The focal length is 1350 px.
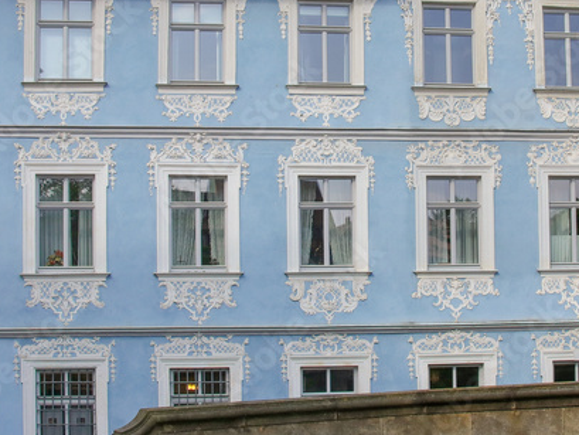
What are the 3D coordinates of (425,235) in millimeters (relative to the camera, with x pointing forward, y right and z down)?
(21668, 2185, 296)

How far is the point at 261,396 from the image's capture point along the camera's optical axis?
2095 centimetres

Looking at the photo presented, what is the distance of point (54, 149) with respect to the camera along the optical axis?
21291 millimetres

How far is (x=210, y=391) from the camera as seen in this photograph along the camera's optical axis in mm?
21325

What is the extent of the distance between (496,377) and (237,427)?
11664 mm

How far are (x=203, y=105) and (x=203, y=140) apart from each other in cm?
56

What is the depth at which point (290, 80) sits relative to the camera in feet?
70.8

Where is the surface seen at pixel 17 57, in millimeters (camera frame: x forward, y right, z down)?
(21349, -4258, -2516)

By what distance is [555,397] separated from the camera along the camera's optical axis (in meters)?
10.2

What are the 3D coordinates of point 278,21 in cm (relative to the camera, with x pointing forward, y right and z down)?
(2165, -18, -315)

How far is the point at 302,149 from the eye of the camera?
21.6 meters

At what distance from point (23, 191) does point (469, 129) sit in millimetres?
7135

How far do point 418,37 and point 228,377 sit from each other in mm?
6225

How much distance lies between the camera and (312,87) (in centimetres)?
2154

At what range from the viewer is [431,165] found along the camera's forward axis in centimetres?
2177

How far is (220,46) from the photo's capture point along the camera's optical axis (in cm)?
2163

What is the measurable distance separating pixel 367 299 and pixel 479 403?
1107 centimetres

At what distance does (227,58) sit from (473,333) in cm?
590
